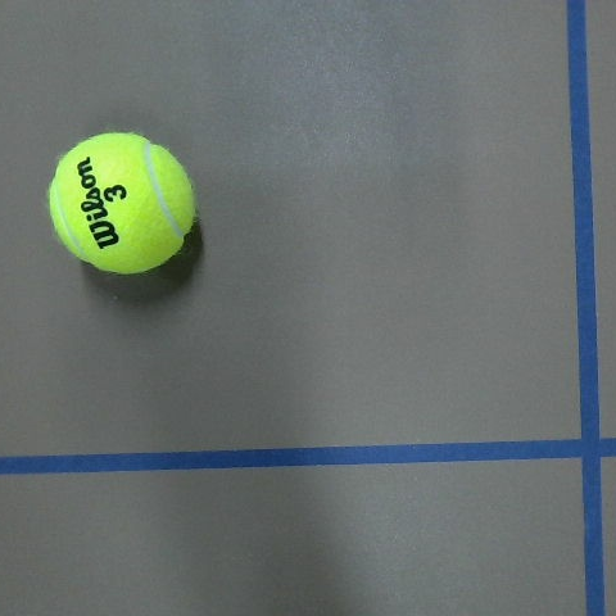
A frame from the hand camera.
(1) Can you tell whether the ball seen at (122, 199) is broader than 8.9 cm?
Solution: No
